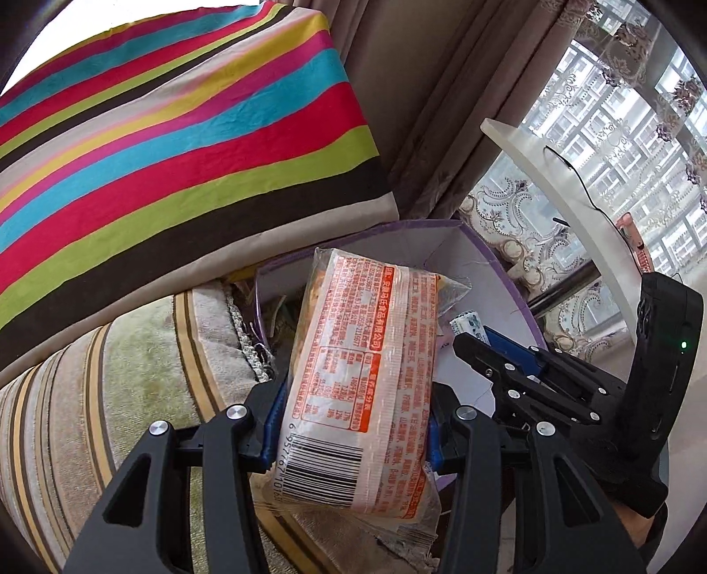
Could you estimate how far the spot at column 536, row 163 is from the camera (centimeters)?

30.5 cm

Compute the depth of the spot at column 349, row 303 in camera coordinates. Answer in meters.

0.096 m

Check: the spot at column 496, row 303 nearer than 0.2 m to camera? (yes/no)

no

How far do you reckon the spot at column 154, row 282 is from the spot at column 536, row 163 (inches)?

18.9 in

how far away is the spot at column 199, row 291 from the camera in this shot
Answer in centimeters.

18.4 cm

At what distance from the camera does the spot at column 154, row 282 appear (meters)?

0.164 m

